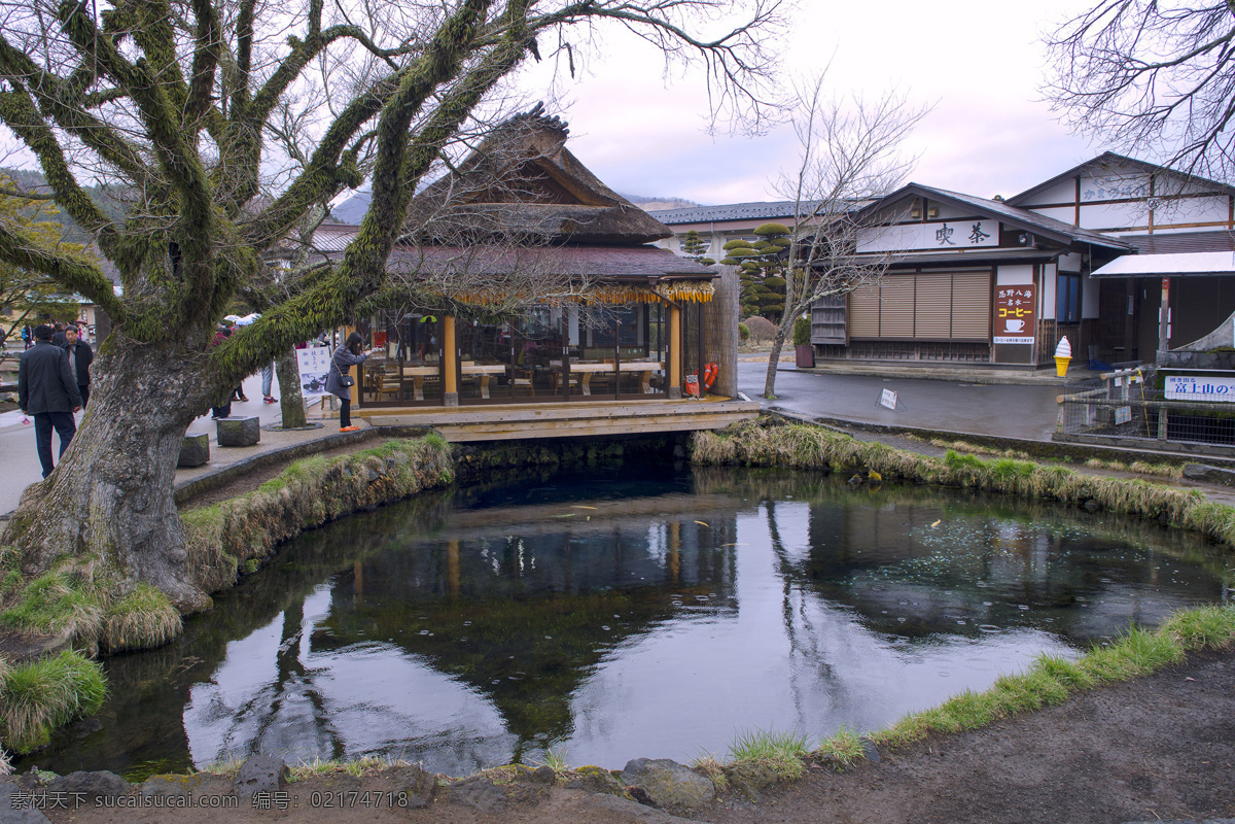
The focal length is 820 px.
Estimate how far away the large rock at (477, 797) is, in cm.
396.7
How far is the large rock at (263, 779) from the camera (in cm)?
402.3
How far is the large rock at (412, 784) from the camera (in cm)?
402.3
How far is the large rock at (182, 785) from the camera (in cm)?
407.0
